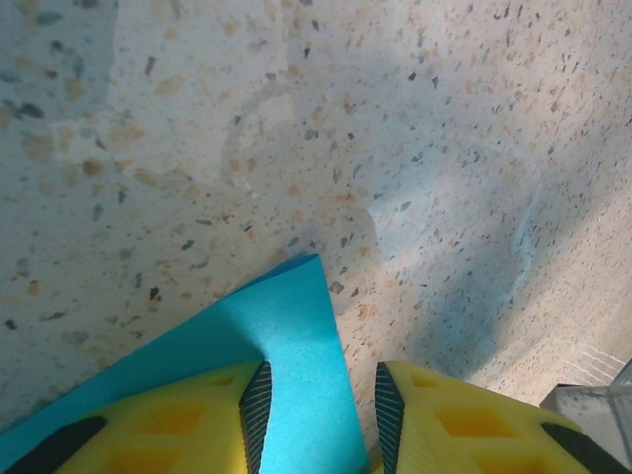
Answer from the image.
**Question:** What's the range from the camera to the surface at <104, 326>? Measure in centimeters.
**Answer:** about 6.5 cm

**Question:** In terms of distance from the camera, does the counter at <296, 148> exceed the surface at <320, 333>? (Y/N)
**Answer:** N

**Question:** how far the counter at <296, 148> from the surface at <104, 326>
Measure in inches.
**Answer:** about 1.9 in

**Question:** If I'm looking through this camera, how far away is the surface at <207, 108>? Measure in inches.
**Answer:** about 2.5 in

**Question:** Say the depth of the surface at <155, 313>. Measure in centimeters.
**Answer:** about 7.0 cm

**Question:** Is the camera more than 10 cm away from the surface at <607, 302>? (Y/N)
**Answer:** Y

